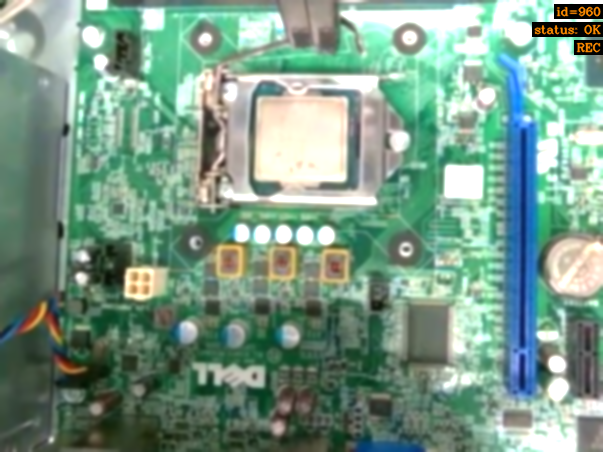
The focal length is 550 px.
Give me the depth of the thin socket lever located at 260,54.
19.9 centimetres
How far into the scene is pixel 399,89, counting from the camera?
19.1 centimetres
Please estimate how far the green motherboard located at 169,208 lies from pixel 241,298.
4.2 centimetres
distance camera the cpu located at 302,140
19.0 centimetres
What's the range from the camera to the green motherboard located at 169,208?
20.4 centimetres
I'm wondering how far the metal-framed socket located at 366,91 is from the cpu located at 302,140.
2.9 centimetres
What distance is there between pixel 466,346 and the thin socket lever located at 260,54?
12.8 centimetres
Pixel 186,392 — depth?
20.2 centimetres
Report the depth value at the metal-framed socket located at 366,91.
19.0 centimetres
